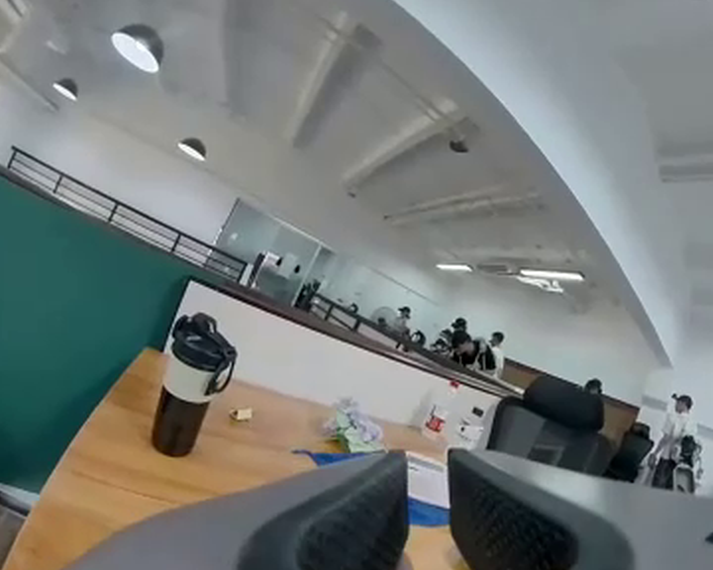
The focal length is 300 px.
### If I'm looking through this camera, how far away is the spot at 276,493?
76 millimetres

### Quick sanity check: the spot at 240,321 more than 400 millimetres out from the camera? Reply YES or NO.
YES

### If I'm looking through this camera, how far away is the black tumbler seen at 189,390?
395 millimetres

